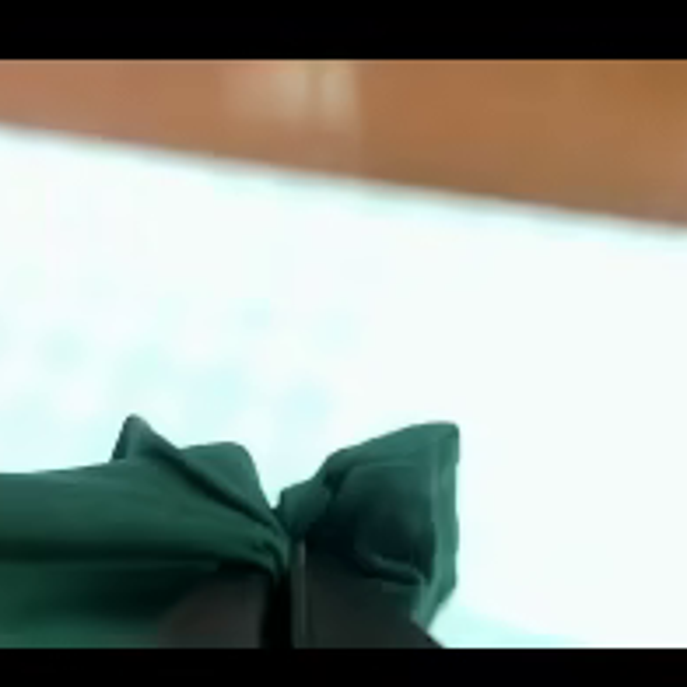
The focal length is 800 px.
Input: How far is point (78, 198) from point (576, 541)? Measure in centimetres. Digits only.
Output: 55.4
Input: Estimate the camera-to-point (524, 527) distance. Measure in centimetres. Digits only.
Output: 60.1
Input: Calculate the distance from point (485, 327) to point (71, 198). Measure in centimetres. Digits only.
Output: 42.1
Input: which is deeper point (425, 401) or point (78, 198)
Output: point (78, 198)
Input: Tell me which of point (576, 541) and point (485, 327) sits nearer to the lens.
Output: point (576, 541)
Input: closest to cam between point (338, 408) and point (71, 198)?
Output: point (338, 408)
